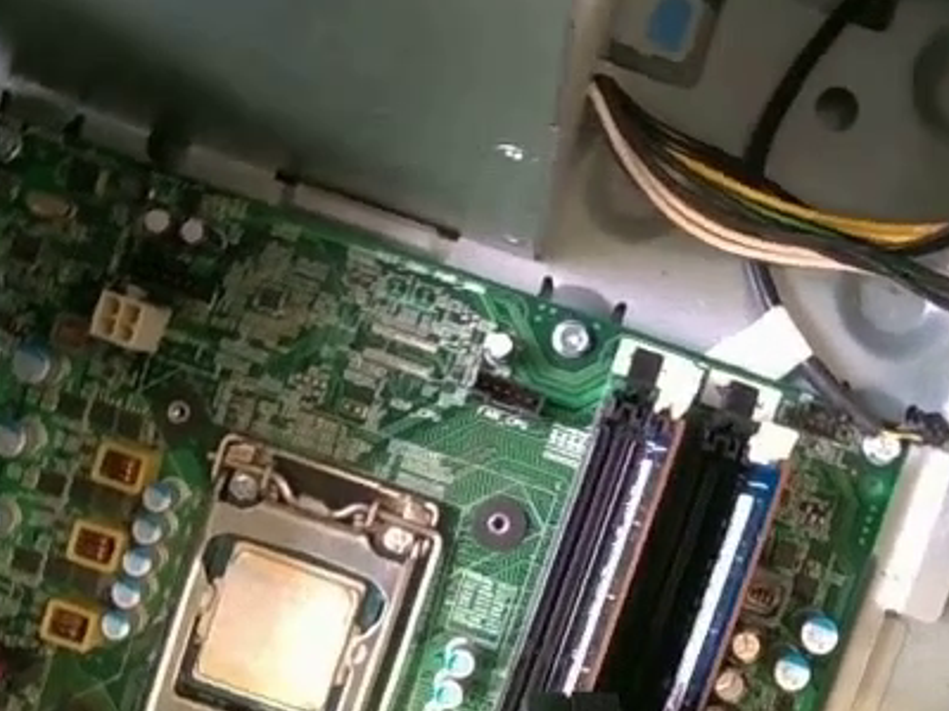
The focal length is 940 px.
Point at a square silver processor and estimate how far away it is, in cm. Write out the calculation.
Location: (314, 565)
Edges: (187, 582), (409, 649)
Apparent size = sqrt((409 - 187)^2 + (649 - 582)^2) = 232 px
Physical size ≈ 5.1 cm
Distance = focal length * physical size / apparent size = 940 * 5.1 / 232 = 20.7 cm
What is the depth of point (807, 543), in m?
0.208
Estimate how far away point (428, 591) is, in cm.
20.4
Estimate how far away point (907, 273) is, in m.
0.201
